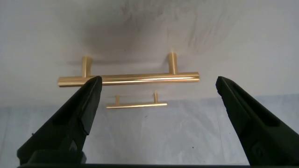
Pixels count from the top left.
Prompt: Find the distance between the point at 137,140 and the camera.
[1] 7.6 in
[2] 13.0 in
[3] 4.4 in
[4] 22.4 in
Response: 4

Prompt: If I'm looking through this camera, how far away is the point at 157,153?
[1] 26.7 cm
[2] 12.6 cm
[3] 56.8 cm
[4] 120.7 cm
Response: 3

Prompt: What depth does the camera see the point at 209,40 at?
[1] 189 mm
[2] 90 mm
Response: 1

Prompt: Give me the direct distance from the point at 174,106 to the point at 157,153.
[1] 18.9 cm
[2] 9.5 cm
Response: 1

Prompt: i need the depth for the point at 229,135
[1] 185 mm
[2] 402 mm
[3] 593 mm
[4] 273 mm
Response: 3

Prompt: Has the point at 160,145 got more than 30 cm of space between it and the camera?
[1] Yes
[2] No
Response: 1

